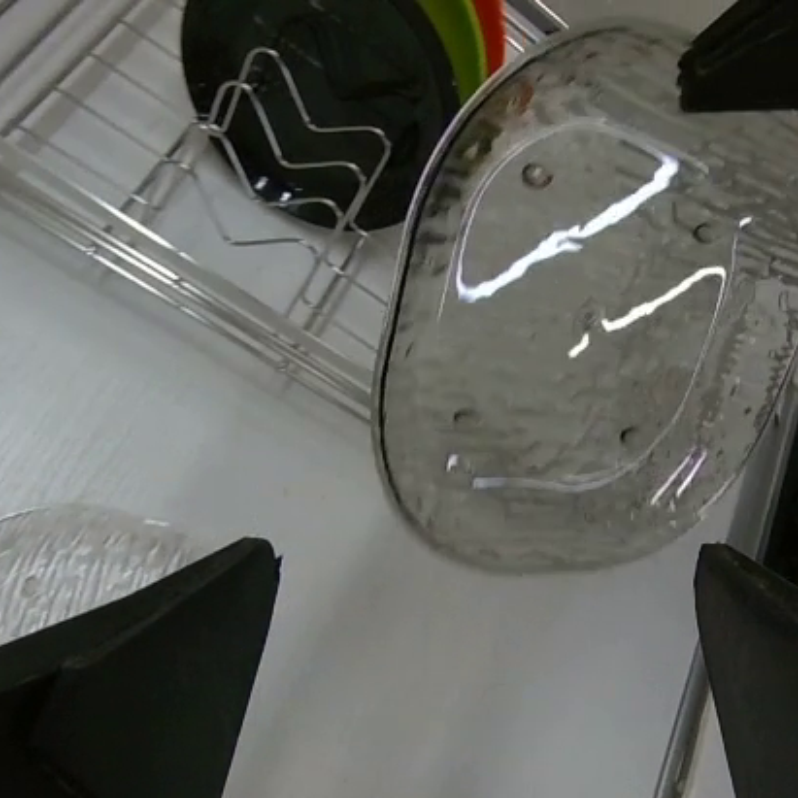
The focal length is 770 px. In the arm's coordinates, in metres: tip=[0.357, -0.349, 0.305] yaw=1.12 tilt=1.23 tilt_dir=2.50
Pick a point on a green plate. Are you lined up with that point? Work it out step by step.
Green plate: at (459, 43)
Where the gripper would land, going straight down: (233, 647)
Gap right in the image ≈ 0.058 m
Gap up in the image ≈ 0.299 m
Image right, in the arm's axes = (cos(yaw), sin(yaw)) = (cos(1.12), sin(1.12)) = (0.436, 0.900)
Image up, in the arm's axes = (-sin(yaw), cos(yaw)) = (-0.900, 0.436)
Move = gap right * image right + gap up * image up = 0.058 * (0.436, 0.900) + 0.299 * (-0.900, 0.436) = (-0.244, 0.183) m
Goal = tip + move = (0.357, -0.349) + (-0.244, 0.183) = (0.113, -0.166) m
Length of the move = sqrt((-0.244)^2 + 0.183^2) = 0.305 m
Lined up (within 0.02 m)? 0.305 >= 0.02, so no
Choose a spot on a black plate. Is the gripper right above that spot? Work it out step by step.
Black plate: at (364, 59)
Where the gripper would land, going straight down: (233, 647)
Gap right in the image ≈ 0.015 m
Gap up in the image ≈ 0.290 m
Image right, in the arm's axes = (cos(yaw), sin(yaw)) = (cos(1.12), sin(1.12)) = (0.436, 0.900)
Image up, in the arm's axes = (-sin(yaw), cos(yaw)) = (-0.900, 0.436)
Move = gap right * image right + gap up * image up = 0.015 * (0.436, 0.900) + 0.290 * (-0.900, 0.436) = (-0.254, 0.140) m
Goal = tip + move = (0.357, -0.349) + (-0.254, 0.140) = (0.103, -0.209) m
Length of the move = sqrt((-0.254)^2 + 0.140^2) = 0.290 m
Lined up (within 0.02 m)? 0.290 >= 0.02, so no
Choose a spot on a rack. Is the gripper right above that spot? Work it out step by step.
Rack: at (53, 98)
Where the gripper would land, going straight down: (233, 647)
Gap right in the image ≈ -0.127 m
Gap up in the image ≈ 0.282 m
Image right, in the arm's axes = (cos(yaw), sin(yaw)) = (cos(1.12), sin(1.12)) = (0.436, 0.900)
Image up, in the arm's axes = (-sin(yaw), cos(yaw)) = (-0.900, 0.436)
Move = gap right * image right + gap up * image up = -0.127 * (0.436, 0.900) + 0.282 * (-0.900, 0.436) = (-0.309, 0.009) m
Goal = tip + move = (0.357, -0.349) + (-0.309, 0.009) = (0.048, -0.340) m
Length of the move = sqrt((-0.309)^2 + 0.009^2) = 0.309 m
Lined up (within 0.02 m)? 0.309 >= 0.02, so no
